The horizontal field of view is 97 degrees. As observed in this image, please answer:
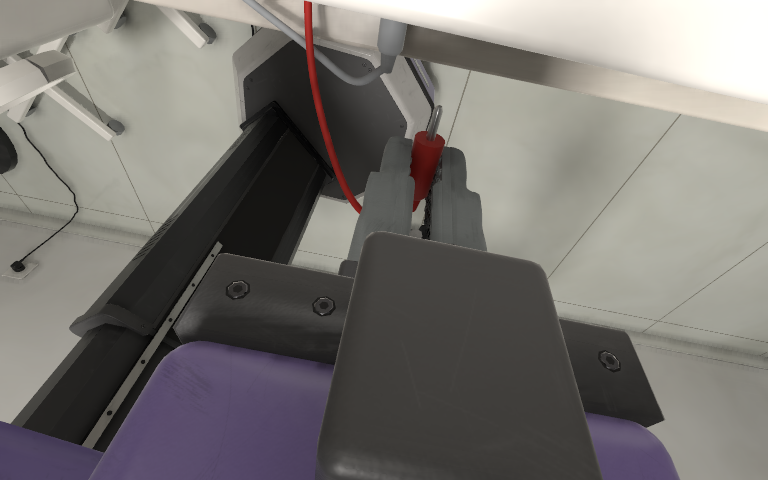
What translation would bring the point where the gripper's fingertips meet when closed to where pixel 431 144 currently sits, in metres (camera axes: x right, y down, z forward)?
(0.002, -0.005, -0.021)

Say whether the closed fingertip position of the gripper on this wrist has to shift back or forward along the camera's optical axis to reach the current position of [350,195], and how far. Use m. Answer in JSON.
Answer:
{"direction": "forward", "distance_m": 0.035}

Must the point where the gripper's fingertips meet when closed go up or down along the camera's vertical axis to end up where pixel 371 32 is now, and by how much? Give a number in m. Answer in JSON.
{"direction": "up", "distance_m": 0.086}

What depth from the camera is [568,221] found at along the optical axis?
1258mm

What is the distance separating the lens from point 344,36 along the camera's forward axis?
0.20 metres

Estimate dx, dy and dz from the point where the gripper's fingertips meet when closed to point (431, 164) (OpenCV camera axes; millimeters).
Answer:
(3, 2, -16)

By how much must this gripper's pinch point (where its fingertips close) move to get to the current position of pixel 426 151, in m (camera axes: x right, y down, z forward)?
(0.000, -0.003, -0.021)

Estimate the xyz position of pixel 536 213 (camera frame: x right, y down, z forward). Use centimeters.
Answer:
(55.9, -9.7, 125.1)

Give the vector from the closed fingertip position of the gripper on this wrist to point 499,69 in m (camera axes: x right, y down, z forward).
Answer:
(0.051, -0.067, 0.044)

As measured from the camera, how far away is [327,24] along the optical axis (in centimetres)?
19.3

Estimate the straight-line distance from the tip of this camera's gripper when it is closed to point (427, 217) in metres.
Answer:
0.03

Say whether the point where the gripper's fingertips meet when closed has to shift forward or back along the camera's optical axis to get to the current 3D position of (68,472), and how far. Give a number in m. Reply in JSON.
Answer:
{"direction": "forward", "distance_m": 0.057}

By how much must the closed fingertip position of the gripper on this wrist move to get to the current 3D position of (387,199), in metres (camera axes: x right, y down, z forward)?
(-0.015, 0.019, -0.042)

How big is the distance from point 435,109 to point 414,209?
4.8cm

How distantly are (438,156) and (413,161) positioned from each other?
0.01m

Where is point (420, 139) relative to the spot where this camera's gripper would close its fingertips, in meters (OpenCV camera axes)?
(-0.002, -0.008, -0.020)

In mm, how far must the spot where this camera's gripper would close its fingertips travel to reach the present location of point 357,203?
46

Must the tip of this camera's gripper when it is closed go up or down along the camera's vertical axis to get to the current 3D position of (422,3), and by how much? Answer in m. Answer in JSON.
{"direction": "up", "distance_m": 0.030}

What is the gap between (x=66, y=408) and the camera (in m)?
0.36
